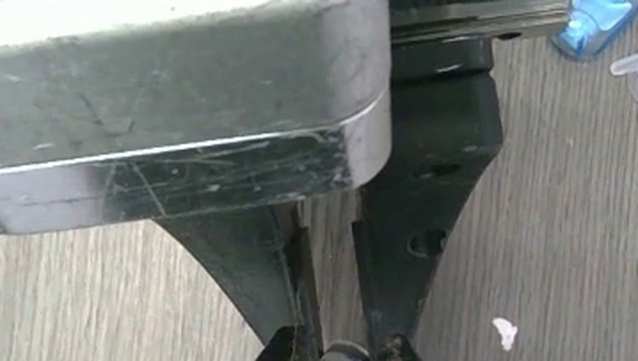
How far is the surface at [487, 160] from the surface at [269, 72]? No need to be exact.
approximately 7 centimeters
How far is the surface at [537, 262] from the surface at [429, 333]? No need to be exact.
approximately 4 centimeters
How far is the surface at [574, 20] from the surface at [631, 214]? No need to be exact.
approximately 6 centimeters
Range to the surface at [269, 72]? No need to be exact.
approximately 6 centimeters
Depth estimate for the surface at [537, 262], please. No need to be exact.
approximately 24 centimeters
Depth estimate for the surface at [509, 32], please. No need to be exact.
approximately 12 centimeters
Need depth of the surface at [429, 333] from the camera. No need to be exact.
approximately 23 centimeters
